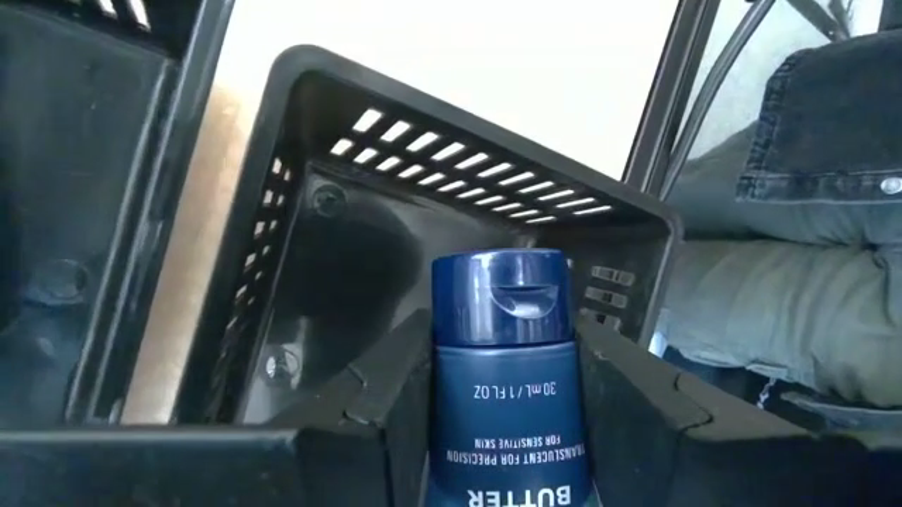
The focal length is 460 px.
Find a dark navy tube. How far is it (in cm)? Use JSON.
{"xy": [499, 369], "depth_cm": 8.1}
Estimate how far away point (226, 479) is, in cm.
3.5
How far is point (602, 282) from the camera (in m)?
0.146
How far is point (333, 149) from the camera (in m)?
0.133
